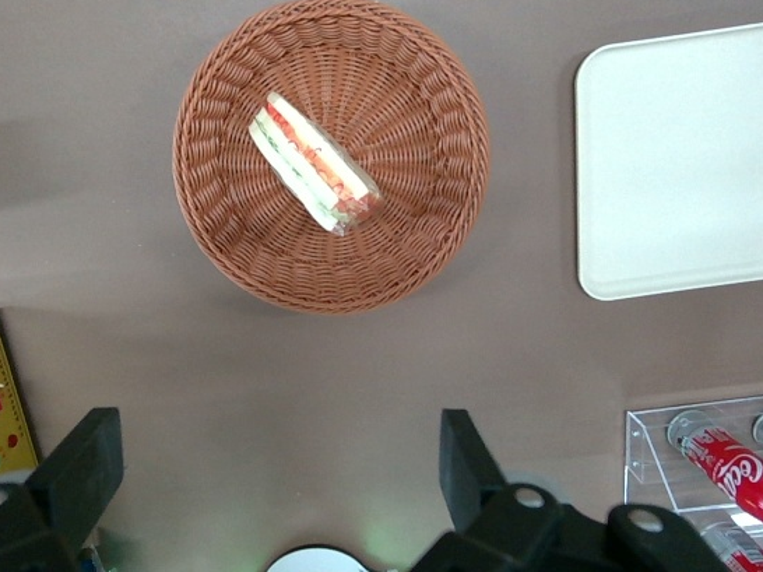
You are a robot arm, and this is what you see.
The gripper is lined up with the sandwich once it moves 0.3cm right and 6.9cm up.
The along-axis distance from the fingertips to the sandwich works out to 31.4cm.
Distance from the fingertips to the basket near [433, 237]: 40.0cm.
